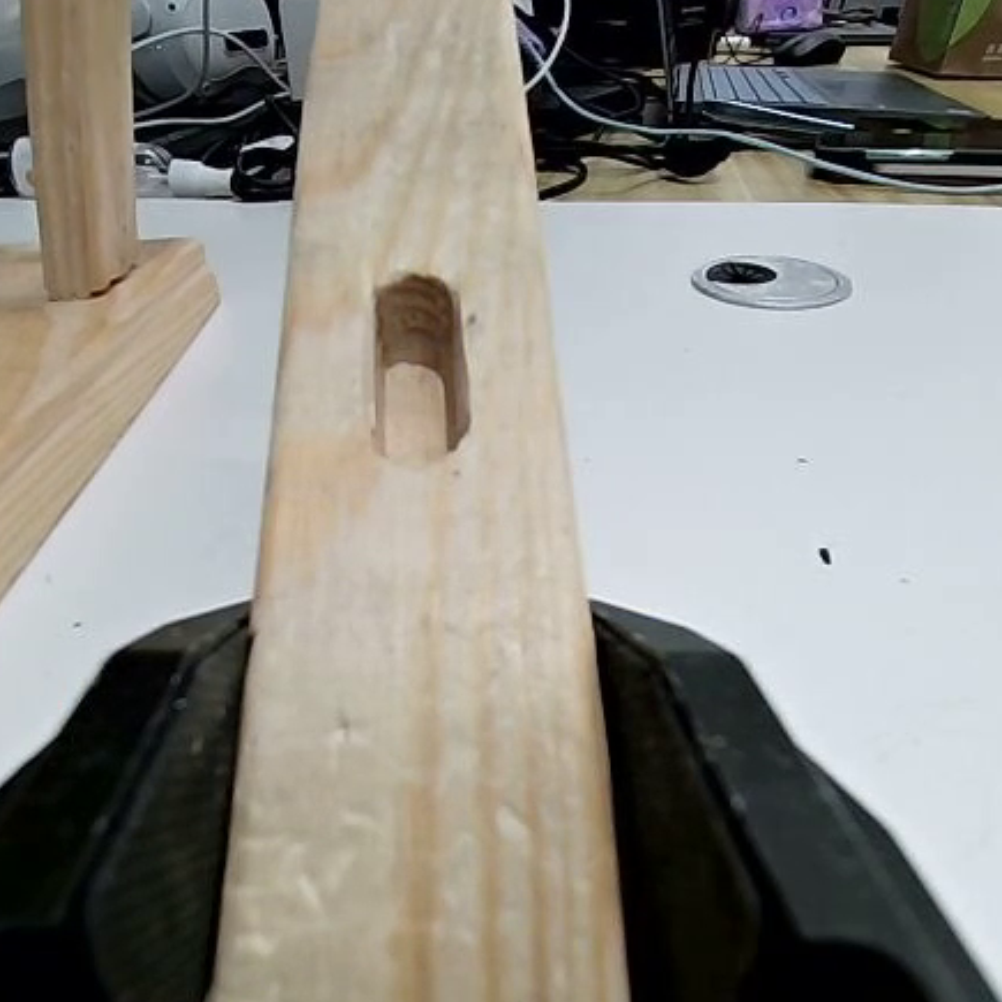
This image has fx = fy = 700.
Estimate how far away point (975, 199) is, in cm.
37.1
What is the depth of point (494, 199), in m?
0.10
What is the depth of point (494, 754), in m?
0.07
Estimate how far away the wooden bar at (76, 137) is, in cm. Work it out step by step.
True size ~ 2.8 cm
Endpoints: (33, 139), (132, 135)
Size in pixels = sqrt((132 - 33)**2 + (139 - 135)**2) = 99 px
Depth = focal length * true size / size in pixels = 700 * 2.8 / 99 = 19.8 cm
